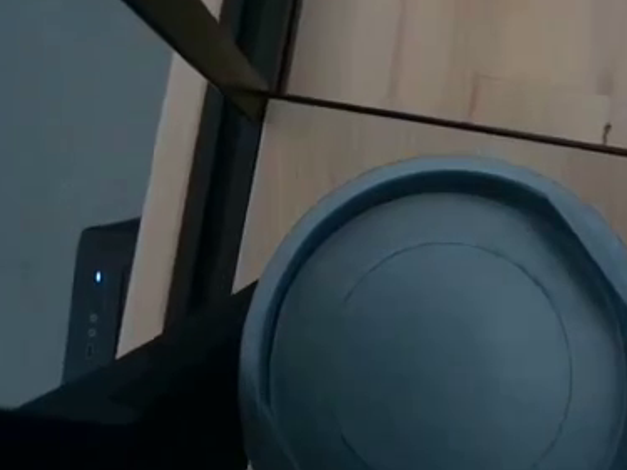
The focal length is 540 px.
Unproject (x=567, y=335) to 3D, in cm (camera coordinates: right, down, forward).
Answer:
(3.9, 1.6, 7.9)

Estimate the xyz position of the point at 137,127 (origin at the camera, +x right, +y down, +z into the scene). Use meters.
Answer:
(-0.338, -0.211, 1.120)

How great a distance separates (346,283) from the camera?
8.6cm

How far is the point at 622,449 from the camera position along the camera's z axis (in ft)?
0.246

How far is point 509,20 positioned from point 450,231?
0.397ft

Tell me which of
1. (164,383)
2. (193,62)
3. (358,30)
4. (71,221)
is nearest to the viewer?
(164,383)

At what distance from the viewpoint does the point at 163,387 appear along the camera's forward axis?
2.64 inches

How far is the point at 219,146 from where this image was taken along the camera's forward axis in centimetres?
15.6

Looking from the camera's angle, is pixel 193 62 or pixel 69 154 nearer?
pixel 193 62

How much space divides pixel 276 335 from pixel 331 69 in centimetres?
11.8

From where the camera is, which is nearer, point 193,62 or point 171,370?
point 171,370

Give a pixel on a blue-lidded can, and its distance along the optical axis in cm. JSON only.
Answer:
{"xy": [455, 337], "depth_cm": 8.2}

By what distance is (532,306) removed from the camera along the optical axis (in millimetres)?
81

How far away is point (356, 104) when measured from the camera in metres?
0.179

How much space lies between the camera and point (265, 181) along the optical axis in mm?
137

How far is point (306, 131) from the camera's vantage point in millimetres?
136

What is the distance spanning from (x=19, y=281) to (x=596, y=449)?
123.6 cm

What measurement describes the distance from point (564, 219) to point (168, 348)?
6.0cm
